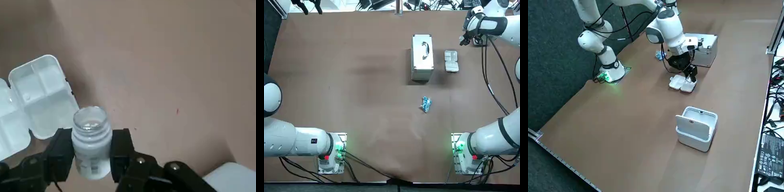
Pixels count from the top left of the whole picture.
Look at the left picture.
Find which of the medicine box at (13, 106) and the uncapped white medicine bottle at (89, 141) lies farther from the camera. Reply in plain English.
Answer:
Between the medicine box at (13, 106) and the uncapped white medicine bottle at (89, 141), the object deeper in the scene is the medicine box.
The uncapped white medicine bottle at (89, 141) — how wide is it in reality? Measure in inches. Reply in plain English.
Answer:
Edge to edge, the uncapped white medicine bottle at (89, 141) spans 1.0in.
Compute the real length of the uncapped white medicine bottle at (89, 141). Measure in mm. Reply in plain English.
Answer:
The overall length of the uncapped white medicine bottle at (89, 141) works out to 54mm.
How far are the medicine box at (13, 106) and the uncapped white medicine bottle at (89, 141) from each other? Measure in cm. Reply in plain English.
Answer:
The distance from the medicine box at (13, 106) to the uncapped white medicine bottle at (89, 141) is 18.9cm.
